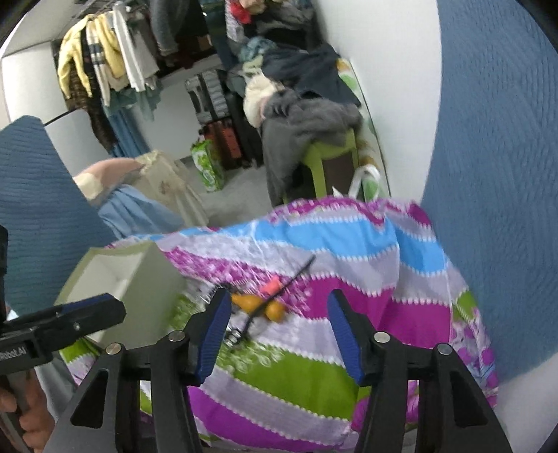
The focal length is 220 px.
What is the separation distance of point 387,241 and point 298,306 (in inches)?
5.87

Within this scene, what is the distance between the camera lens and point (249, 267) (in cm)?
35.5

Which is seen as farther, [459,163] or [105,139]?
[105,139]

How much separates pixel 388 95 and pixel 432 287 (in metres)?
0.556

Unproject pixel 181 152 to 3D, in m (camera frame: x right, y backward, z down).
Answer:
(-1.086, -2.241, -0.838)

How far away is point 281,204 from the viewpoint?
101.1 centimetres

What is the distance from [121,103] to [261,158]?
1393 millimetres

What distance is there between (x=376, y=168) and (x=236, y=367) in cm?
74.5

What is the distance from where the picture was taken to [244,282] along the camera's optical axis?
0.338 m

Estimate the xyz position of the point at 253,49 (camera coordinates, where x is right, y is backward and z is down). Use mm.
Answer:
(-163, -1111, -1156)

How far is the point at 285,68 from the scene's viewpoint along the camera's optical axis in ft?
2.775

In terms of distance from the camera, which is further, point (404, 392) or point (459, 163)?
point (459, 163)

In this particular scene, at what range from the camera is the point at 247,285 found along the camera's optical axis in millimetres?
334

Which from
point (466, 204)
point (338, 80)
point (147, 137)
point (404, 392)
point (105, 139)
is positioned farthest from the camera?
point (147, 137)

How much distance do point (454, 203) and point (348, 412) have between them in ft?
0.987

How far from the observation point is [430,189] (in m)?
0.312

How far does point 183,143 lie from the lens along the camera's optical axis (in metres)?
2.163

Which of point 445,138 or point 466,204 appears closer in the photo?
point 466,204

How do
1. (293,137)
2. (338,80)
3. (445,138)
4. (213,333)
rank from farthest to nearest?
(338,80), (293,137), (445,138), (213,333)

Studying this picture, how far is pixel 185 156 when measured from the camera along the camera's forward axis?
2.280 m

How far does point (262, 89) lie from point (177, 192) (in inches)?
27.63

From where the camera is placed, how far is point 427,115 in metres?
0.349

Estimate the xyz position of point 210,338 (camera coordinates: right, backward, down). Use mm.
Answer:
(-28, -78, 45)
